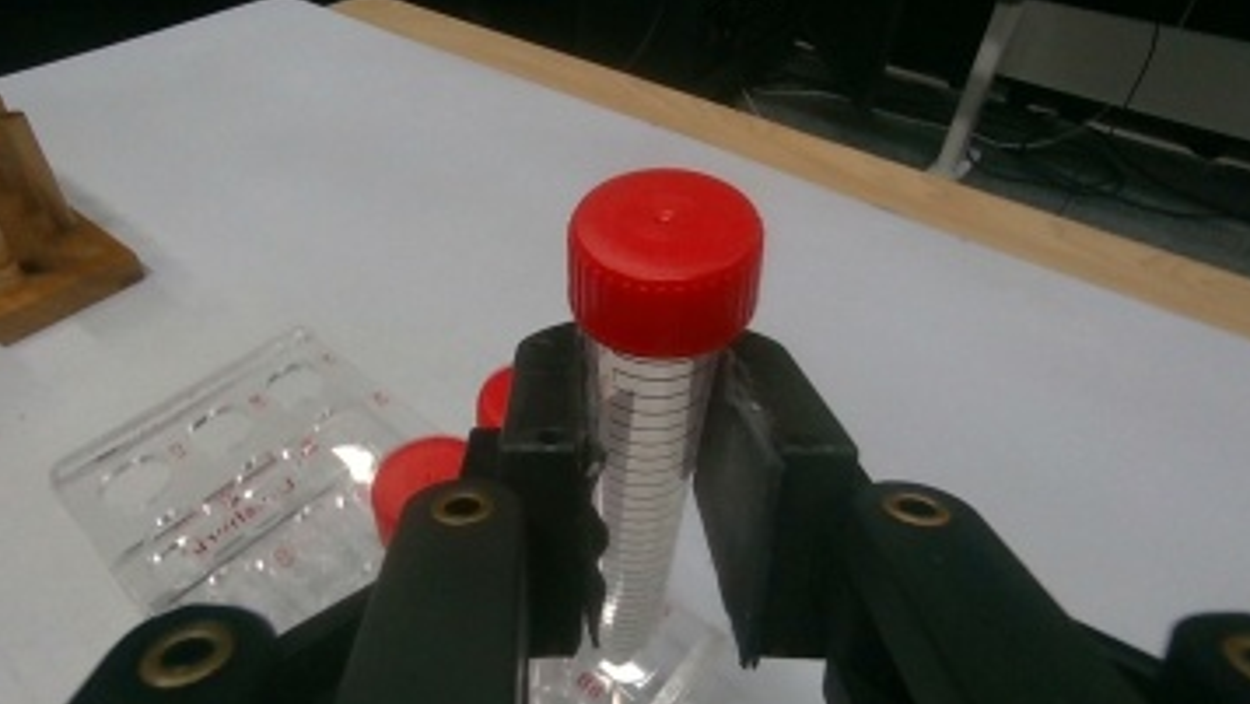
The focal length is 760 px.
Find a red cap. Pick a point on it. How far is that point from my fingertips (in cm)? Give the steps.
Where the fingertips would meet: pixel (629, 393), depth ≈ 11.2 cm
Red cap: pixel (414, 464), depth ≈ 12.7 cm
Ahead = object depth - fingertip depth = 12.7 - 11.2 = 1.5 cm
Right of the fingertips ≈ -3.5 cm
Down from the fingertips ≈ 1.3 cm
Distance = √(ahead² + right² + down²) = √(1.5² + (-3.5)² + 1.3²) = 4.0 cm
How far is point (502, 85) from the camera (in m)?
0.540
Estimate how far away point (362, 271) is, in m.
0.377
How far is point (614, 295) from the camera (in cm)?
6.6
